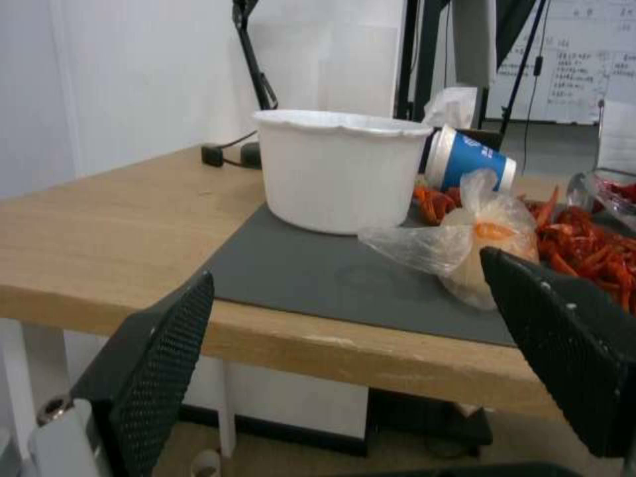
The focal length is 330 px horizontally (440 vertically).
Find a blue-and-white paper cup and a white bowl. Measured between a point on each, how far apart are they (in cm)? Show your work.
Blue-and-white paper cup: at (466, 159), depth ≈ 49.7 cm
White bowl: at (338, 169), depth ≈ 33.5 cm
Difference in the image plane ≈ 21.1 cm
Depth difference = 49.7 - 33.5 = 16.2 cm
Distance = √(difference in the image plane² + depth difference²) = √(21.1² + 16.2²) = 26.6 cm
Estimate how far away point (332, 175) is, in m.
0.338
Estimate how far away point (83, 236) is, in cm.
33.8
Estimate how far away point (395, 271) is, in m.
0.304
